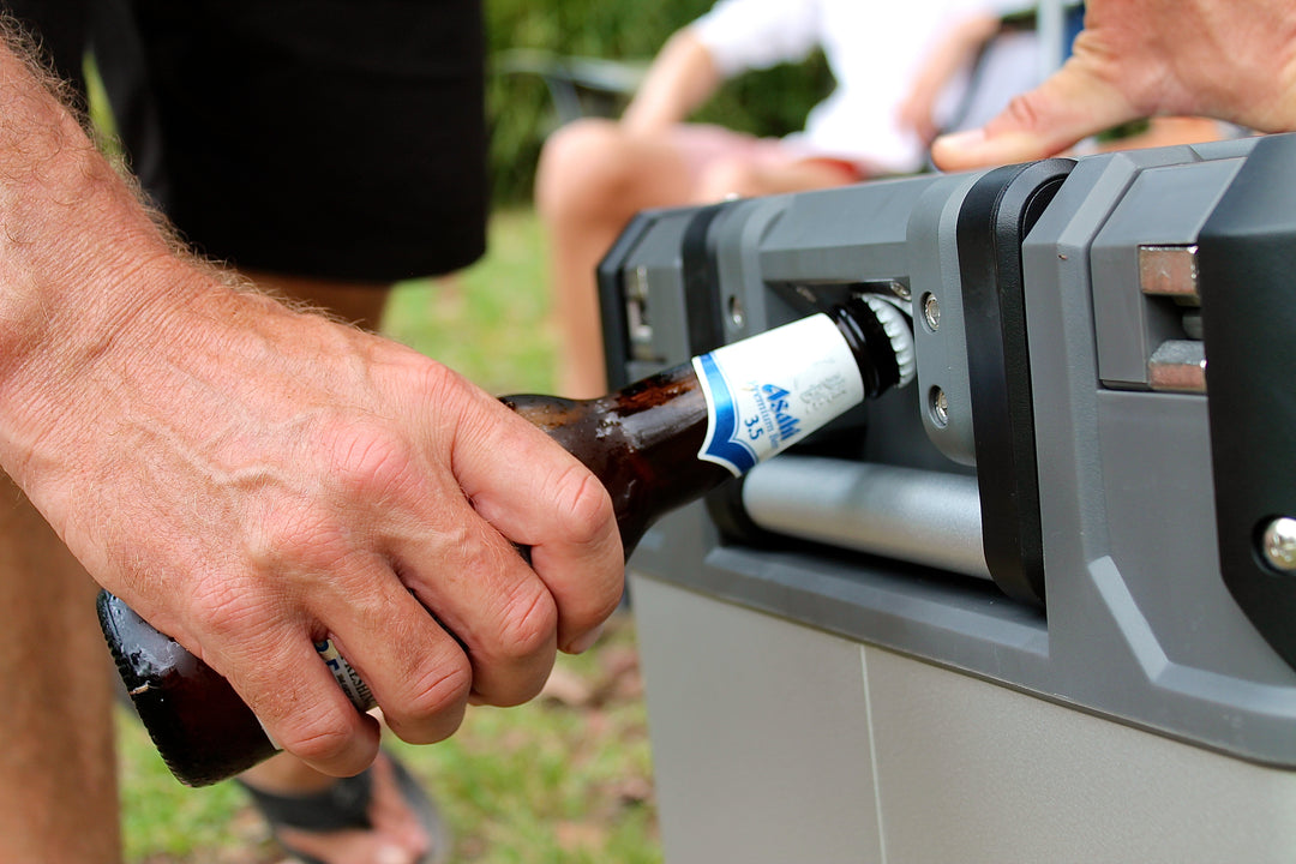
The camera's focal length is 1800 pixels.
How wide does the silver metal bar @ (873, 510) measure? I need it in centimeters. 2 centimeters
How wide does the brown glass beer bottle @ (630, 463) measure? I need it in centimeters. 5 centimeters
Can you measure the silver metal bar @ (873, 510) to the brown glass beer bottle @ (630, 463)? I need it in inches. 3 inches
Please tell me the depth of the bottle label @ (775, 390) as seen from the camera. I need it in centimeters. 49 centimeters
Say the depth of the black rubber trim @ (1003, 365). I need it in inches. 17 inches
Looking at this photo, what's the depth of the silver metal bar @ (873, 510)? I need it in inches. 19 inches
